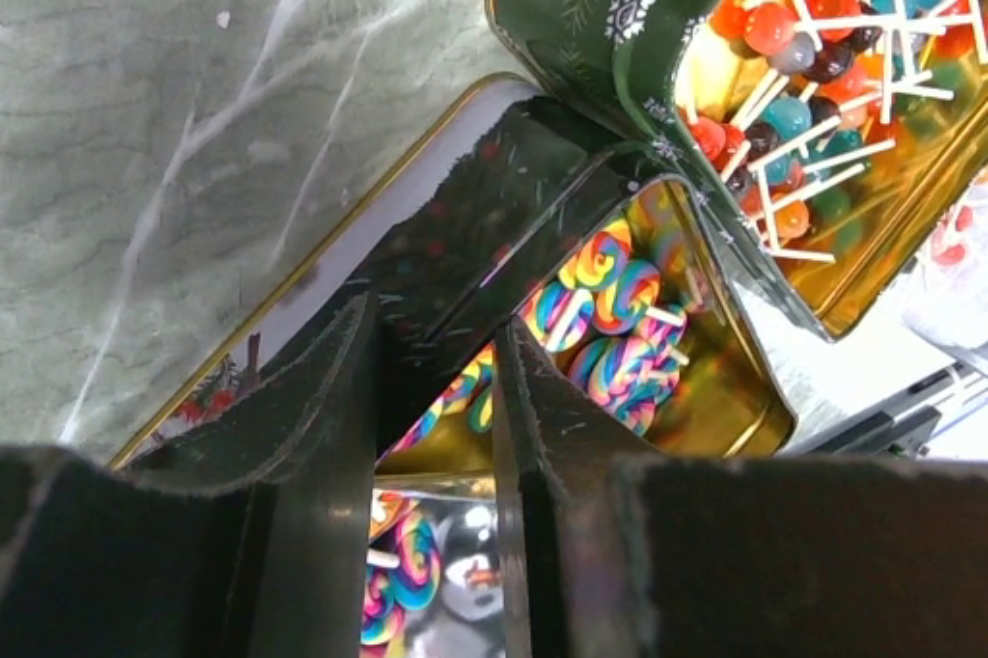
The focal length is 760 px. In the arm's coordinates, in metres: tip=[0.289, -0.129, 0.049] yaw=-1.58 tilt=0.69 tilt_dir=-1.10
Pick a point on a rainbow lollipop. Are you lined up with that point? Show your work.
Rainbow lollipop: at (593, 267)
Spot straight below the gripper: (380, 262)
Offset right in the picture ~ 0.068 m
Offset up in the picture ~ -0.030 m
Picture right, in the arm's axes = (cos(yaw), sin(yaw)) = (cos(-1.58), sin(-1.58)) = (-0.009, -1.000)
Picture up, in the arm's axes = (-sin(yaw), cos(yaw)) = (1.000, -0.009)
Move = offset right * picture right + offset up * picture up = 0.068 * (-0.009, -1.000) + (-0.030) * (1.000, -0.009) = (-0.031, -0.068) m
Goal = tip + move = (0.289, -0.129) + (-0.031, -0.068) = (0.258, -0.197) m
Distance to move = sqrt((-0.031)**2 + (-0.068)**2) = 0.075 m
Lined up (within 0.02 m)? 0.075 >= 0.02, so no
